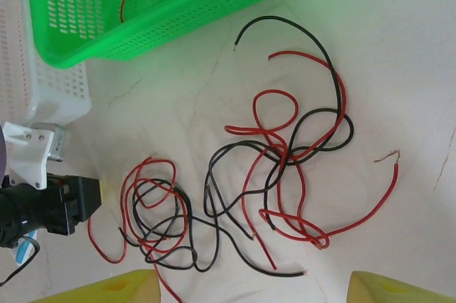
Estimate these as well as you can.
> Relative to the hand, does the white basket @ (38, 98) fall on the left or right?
left
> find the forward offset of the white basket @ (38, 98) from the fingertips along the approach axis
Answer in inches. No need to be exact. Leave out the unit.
12
